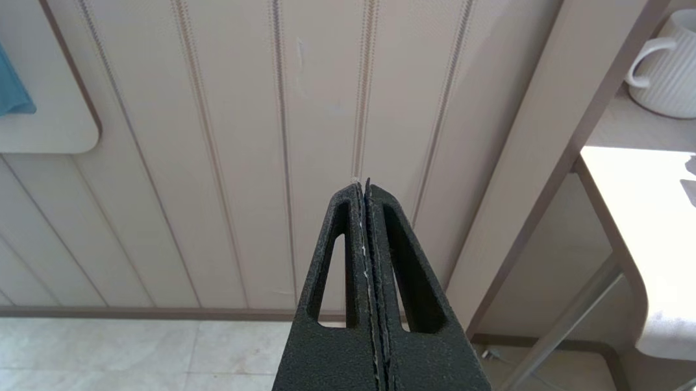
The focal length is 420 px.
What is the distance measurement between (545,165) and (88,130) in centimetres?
64.5

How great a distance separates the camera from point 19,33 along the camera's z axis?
0.53m

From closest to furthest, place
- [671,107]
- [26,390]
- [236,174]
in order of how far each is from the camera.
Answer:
[671,107]
[236,174]
[26,390]

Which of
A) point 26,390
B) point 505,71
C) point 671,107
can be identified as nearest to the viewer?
point 671,107

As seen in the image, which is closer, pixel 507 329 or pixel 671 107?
pixel 671 107

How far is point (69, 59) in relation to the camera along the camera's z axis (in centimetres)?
56.6

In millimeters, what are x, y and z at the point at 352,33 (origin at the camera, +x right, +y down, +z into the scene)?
(6, -212, 569)

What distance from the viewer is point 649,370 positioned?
0.98m

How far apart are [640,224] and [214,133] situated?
563mm

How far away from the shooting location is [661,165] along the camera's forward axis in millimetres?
467

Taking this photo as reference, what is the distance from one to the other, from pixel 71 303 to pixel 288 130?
76.7 cm

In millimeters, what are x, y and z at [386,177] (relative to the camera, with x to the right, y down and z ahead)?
(68, -31, 752)

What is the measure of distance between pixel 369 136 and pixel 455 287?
16.69 inches

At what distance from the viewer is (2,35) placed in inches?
20.98

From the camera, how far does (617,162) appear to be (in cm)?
46.6

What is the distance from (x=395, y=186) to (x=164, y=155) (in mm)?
399

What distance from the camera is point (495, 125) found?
26.83 inches

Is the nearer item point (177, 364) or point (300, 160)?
point (300, 160)

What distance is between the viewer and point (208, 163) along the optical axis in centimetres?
71.2

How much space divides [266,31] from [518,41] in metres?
0.33

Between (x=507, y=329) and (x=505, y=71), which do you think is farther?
(x=507, y=329)

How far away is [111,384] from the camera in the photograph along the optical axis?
3.056ft

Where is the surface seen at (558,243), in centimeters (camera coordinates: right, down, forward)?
(39.2, 9.1, 81.2)
